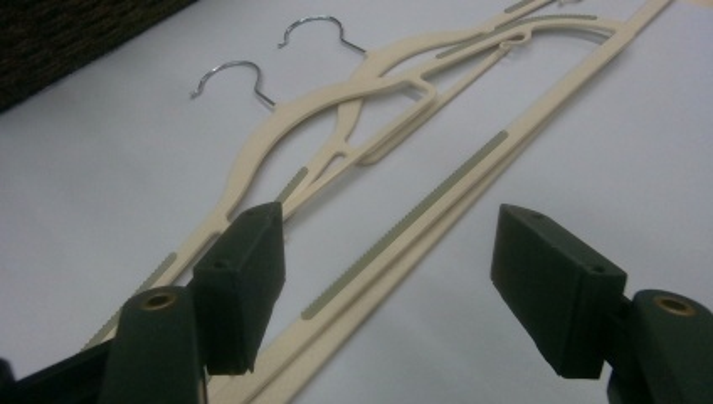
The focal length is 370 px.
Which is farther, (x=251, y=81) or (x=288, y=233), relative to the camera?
(x=251, y=81)

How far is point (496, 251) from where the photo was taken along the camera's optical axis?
9.7cm

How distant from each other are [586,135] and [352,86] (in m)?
0.15

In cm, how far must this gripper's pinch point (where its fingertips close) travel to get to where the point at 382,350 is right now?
7.5

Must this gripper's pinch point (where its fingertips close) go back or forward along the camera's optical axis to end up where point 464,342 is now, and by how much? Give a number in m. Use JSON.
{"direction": "forward", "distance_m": 0.046}

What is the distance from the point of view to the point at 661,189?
0.619 ft

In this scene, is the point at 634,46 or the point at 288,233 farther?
the point at 634,46

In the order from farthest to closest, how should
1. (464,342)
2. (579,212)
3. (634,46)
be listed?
(634,46) → (579,212) → (464,342)

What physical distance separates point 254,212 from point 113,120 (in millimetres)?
227

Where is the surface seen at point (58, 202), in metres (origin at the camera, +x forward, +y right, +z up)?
(0.222, -0.182, -0.001)

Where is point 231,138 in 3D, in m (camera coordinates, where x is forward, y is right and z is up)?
(0.238, -0.081, 0.041)

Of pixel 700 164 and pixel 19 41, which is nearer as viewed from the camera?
pixel 700 164

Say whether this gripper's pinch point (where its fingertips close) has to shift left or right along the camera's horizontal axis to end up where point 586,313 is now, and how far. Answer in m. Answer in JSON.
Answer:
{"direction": "right", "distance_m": 0.035}

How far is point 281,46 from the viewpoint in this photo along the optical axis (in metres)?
0.29

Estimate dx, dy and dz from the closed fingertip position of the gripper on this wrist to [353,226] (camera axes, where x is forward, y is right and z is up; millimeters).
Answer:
(82, -10, -6)

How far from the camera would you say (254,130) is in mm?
239

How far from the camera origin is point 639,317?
0.205 ft

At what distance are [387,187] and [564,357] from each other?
141mm

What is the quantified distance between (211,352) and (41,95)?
0.32 meters

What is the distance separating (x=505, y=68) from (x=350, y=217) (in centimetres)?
15.4

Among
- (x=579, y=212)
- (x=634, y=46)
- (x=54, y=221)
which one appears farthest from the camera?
(x=634, y=46)

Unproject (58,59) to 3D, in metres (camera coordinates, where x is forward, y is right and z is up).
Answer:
(0.280, -0.230, 0.110)

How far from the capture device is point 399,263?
0.593 feet

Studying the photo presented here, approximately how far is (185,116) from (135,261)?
108 millimetres

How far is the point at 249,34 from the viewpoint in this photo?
0.30 meters

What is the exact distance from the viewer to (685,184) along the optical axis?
0.620 feet

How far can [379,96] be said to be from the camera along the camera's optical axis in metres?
0.25
